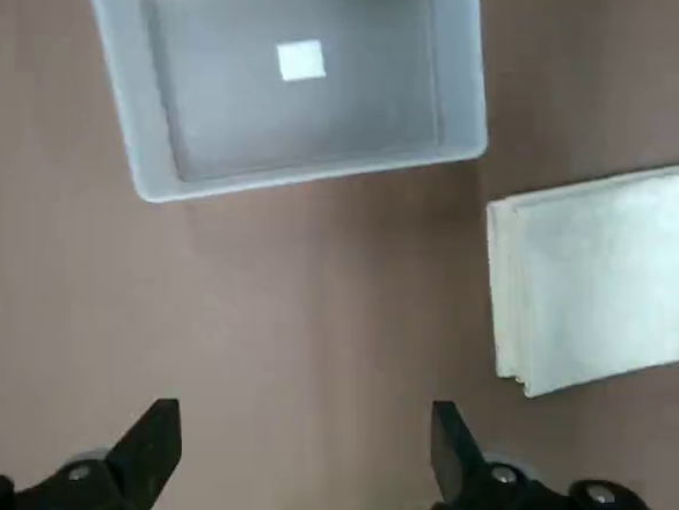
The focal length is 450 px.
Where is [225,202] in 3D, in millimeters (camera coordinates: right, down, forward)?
(-128, -59, 502)

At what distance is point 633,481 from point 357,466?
390 millimetres

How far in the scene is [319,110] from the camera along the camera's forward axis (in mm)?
491

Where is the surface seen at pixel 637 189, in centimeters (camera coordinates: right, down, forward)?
(34.3, -7.5, 51.9)

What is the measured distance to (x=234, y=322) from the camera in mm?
533

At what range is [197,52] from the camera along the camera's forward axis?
0.47 meters

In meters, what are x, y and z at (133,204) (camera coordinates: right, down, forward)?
(-0.228, -0.056, 0.495)

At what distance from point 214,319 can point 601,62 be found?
0.53 m

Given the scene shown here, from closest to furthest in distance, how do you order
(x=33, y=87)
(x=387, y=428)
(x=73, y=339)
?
1. (x=33, y=87)
2. (x=73, y=339)
3. (x=387, y=428)

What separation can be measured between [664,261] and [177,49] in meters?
0.60

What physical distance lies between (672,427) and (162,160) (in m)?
0.74

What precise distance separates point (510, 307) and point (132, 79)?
1.568 ft

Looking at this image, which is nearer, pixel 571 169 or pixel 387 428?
pixel 571 169

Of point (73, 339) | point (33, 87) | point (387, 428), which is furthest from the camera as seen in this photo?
point (387, 428)

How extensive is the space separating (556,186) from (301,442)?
445 millimetres

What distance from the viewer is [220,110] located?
48.3cm

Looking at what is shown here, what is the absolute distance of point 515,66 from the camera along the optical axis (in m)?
0.50

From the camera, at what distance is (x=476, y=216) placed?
1.740 feet

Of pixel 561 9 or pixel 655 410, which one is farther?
pixel 655 410

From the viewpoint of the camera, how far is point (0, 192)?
47.9 centimetres

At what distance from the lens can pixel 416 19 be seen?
18.88 inches

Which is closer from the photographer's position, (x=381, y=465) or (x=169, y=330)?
(x=169, y=330)

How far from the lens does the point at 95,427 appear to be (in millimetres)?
546
